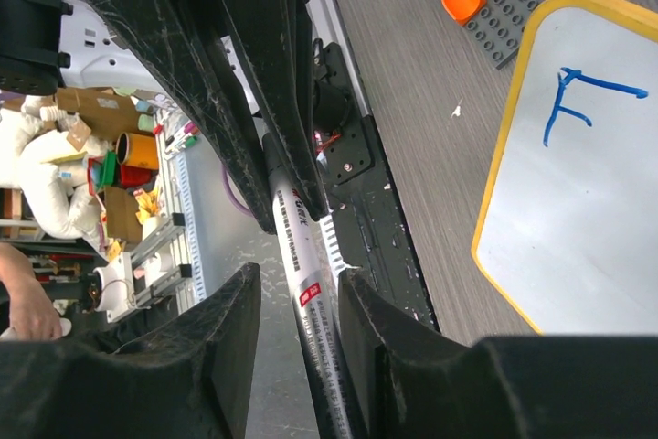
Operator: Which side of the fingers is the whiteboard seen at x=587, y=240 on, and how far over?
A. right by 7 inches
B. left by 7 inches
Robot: A
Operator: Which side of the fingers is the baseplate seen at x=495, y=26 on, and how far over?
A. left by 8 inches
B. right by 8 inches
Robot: B
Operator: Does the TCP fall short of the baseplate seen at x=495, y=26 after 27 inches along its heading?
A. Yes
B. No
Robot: B
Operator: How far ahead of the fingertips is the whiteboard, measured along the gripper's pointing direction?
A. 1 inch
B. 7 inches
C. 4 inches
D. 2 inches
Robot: D
